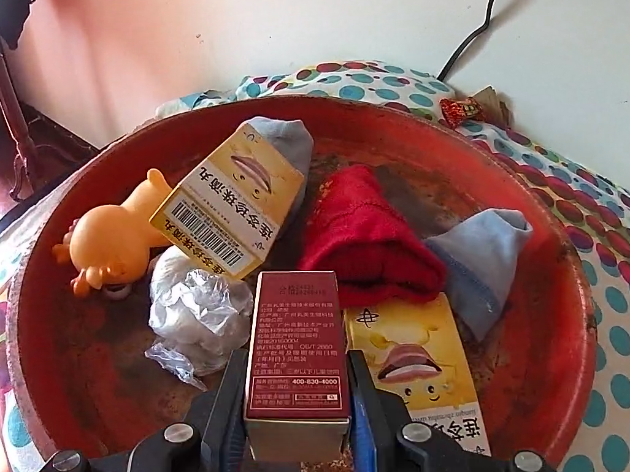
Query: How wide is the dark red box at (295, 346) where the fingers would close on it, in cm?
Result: 2.8 cm.
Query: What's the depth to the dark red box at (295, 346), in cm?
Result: 11.0 cm.
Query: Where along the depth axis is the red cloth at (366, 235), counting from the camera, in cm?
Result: 15.2 cm.
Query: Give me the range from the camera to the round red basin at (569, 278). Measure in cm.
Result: 17.5 cm.
